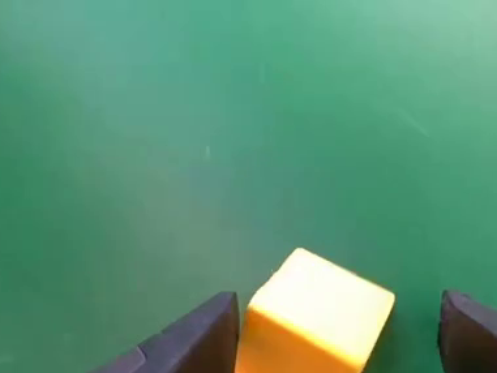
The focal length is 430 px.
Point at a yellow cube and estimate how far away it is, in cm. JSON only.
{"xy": [313, 335], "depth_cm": 9.4}
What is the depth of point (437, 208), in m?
0.122
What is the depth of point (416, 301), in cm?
11.7
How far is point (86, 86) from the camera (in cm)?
14.8
